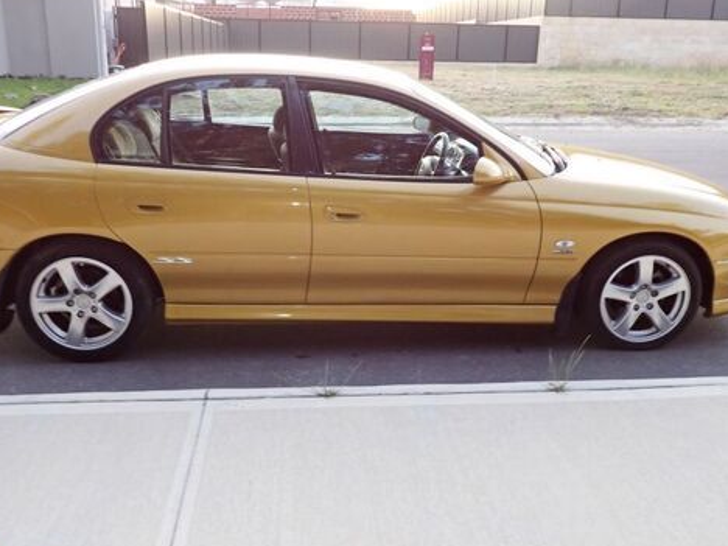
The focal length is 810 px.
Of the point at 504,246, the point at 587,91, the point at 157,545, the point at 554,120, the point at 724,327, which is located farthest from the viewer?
the point at 587,91

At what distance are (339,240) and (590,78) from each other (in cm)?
2725

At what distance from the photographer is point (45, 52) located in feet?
77.2

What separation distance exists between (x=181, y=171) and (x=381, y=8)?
75.6 m

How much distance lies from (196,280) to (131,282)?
0.33 m

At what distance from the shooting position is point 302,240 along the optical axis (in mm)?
4106

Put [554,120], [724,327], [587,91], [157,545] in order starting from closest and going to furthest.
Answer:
[157,545]
[724,327]
[554,120]
[587,91]

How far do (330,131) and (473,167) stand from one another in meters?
0.83

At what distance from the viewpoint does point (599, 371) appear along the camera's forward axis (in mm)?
4285

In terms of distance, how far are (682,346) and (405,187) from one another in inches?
75.0

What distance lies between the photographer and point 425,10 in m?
78.8

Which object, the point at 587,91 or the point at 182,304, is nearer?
the point at 182,304

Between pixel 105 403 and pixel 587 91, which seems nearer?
pixel 105 403

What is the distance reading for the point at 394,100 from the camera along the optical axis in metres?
4.25

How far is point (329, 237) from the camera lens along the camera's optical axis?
4110 millimetres

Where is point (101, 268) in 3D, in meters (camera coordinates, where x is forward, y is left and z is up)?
(4.12, 1.33, 0.02)

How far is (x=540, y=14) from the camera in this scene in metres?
37.7

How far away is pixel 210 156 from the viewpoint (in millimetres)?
4159

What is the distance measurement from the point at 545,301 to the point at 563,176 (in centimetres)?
68

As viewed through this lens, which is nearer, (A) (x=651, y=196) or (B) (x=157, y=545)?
(B) (x=157, y=545)

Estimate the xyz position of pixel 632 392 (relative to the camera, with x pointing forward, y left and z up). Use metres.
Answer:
(3.87, -1.28, -0.57)

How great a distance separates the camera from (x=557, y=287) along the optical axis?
4342 millimetres

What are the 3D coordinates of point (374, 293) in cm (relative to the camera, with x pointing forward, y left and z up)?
(428, -5, -11)
